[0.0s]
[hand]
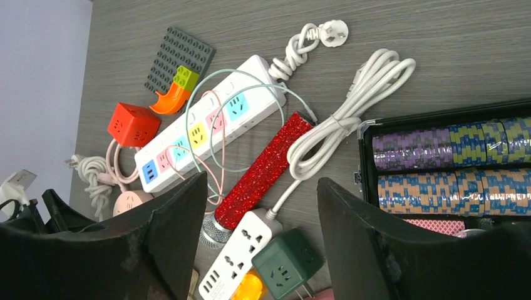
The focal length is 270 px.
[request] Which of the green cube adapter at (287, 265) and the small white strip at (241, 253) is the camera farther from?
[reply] the small white strip
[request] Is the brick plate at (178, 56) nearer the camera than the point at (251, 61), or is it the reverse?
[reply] the point at (251, 61)
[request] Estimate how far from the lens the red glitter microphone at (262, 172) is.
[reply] 348mm
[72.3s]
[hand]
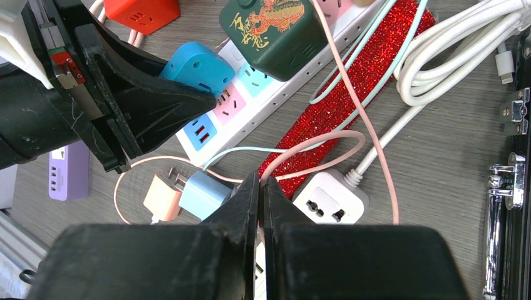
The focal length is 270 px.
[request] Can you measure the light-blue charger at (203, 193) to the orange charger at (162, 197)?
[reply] 69mm
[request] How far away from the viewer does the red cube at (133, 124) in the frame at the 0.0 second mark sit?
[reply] 464mm
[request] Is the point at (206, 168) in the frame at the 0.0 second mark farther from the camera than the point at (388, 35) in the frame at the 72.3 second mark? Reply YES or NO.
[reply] YES
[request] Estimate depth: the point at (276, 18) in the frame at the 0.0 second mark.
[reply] 394mm
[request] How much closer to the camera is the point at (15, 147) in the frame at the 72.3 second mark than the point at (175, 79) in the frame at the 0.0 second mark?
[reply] 299mm
